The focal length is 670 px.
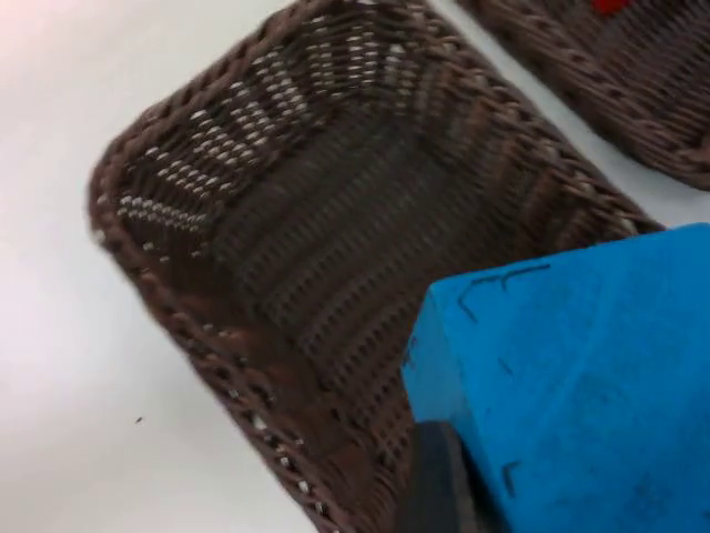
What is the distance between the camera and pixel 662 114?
0.352 m

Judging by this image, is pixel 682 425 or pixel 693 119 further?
pixel 693 119

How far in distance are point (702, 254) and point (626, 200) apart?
0.625 feet

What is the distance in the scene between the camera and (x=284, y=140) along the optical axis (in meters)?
0.359

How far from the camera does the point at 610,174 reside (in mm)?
359

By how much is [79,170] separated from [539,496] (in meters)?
0.352

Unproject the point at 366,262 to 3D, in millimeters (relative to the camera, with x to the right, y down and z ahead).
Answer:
(7, -12, 346)

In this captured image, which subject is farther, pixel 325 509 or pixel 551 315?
pixel 325 509

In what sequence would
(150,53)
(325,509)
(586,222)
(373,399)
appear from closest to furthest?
1. (325,509)
2. (586,222)
3. (373,399)
4. (150,53)

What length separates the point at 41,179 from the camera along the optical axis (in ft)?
1.258

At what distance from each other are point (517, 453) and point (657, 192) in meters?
0.300

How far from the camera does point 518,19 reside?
31.3 cm

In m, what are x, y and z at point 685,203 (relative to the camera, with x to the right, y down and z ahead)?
(0.173, -0.043, 0.356)

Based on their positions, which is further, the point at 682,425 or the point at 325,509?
the point at 325,509

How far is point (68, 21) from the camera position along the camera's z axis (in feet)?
1.337

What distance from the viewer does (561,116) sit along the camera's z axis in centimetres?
36.3

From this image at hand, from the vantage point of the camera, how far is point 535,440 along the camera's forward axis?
100mm

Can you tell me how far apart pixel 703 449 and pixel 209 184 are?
28.8 centimetres

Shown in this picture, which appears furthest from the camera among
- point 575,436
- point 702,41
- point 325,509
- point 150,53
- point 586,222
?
point 150,53

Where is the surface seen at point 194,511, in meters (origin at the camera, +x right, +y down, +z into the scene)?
(-0.078, 0.111, 0.335)

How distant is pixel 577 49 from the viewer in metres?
0.307

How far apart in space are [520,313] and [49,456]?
30.9cm

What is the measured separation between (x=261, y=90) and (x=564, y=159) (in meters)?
0.149
